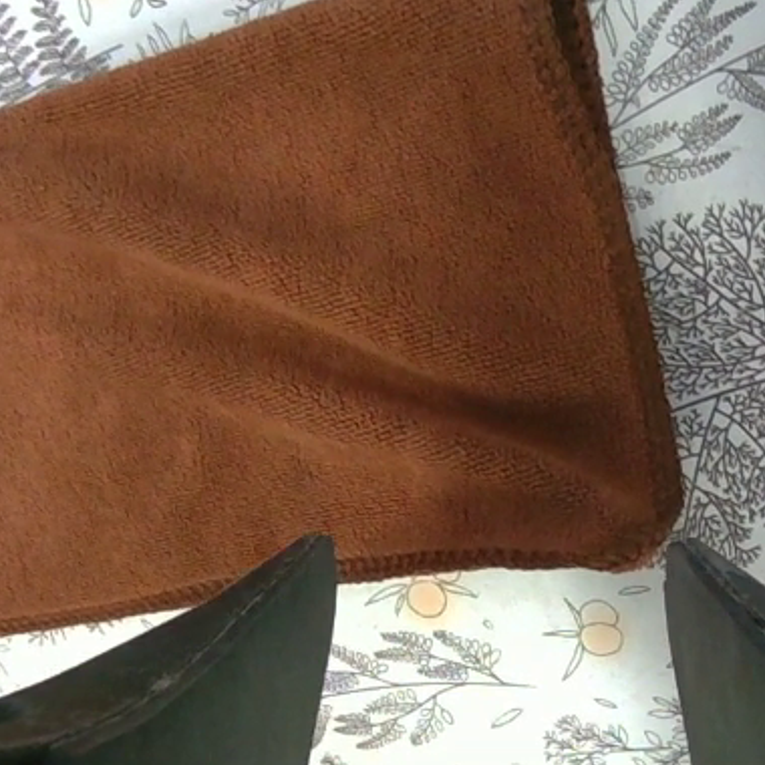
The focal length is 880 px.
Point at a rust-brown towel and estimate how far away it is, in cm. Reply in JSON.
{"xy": [214, 313], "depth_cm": 22.8}
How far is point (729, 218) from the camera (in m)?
0.19
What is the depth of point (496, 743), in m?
0.24
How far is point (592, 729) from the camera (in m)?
0.23
